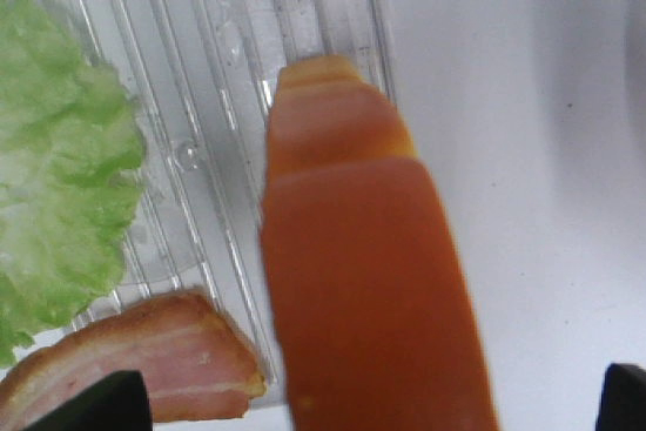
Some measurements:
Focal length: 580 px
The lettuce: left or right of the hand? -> left
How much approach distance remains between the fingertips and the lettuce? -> 7.2 cm
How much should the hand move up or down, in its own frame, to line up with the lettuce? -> up: 4.2 cm
